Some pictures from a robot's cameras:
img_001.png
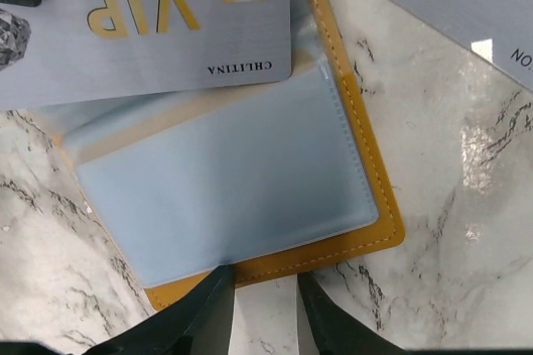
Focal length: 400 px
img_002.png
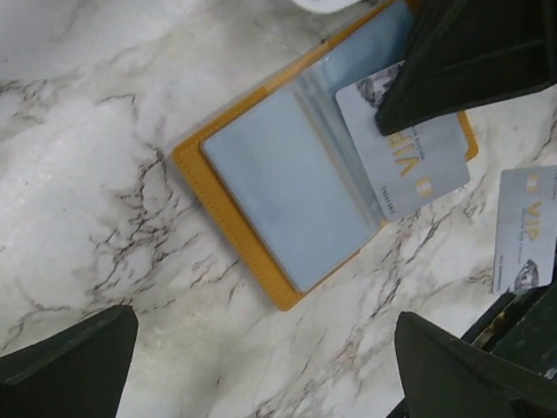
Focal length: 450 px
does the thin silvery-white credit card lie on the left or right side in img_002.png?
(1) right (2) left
(1) right
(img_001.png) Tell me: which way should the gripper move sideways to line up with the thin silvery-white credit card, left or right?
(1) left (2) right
(1) left
